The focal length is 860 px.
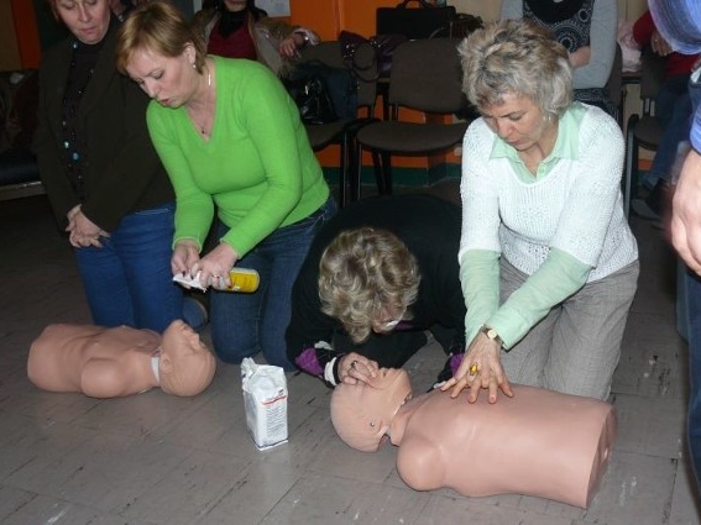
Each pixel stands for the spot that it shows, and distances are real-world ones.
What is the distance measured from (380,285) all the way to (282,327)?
69 centimetres

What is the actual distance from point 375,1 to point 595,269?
301 cm

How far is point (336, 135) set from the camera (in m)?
3.79

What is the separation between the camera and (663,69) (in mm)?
3526

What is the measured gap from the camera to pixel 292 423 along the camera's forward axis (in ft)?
7.49

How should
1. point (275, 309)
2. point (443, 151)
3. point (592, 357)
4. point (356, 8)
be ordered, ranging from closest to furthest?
point (592, 357) < point (275, 309) < point (443, 151) < point (356, 8)

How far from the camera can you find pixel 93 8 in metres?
2.49

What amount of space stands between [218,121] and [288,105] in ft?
0.70

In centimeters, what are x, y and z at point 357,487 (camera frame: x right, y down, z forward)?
(2, 51, 196)

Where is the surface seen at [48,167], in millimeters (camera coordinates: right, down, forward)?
(-966, -305, 2762)

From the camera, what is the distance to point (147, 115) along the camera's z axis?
251 centimetres

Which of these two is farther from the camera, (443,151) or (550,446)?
(443,151)

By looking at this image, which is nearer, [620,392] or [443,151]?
[620,392]

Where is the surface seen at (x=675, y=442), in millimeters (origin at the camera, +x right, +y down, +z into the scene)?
(776, 431, 2038)

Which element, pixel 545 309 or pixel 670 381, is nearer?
pixel 545 309

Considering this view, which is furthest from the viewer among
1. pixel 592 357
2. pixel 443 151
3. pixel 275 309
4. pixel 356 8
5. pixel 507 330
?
pixel 356 8

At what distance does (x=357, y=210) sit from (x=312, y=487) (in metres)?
0.73

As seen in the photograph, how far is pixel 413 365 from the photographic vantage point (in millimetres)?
2584

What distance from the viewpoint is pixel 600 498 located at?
6.05 ft

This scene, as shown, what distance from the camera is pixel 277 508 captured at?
6.27 feet

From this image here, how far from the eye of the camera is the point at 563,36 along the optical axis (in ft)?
10.5

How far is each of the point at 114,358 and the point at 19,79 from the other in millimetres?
2915

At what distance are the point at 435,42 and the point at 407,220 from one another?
6.20ft
